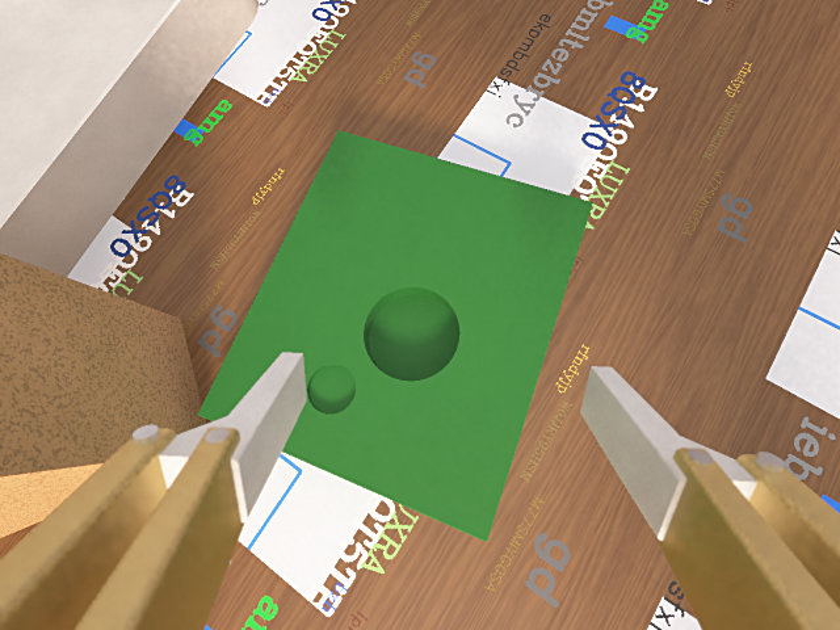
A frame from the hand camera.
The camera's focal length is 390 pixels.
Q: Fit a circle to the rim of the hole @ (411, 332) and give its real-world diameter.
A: ~5cm.
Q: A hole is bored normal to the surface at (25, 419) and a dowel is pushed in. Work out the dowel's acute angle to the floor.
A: ~0 deg.
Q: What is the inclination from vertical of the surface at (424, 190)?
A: ~90 deg.
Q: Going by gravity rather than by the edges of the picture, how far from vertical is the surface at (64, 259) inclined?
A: ~0 deg.
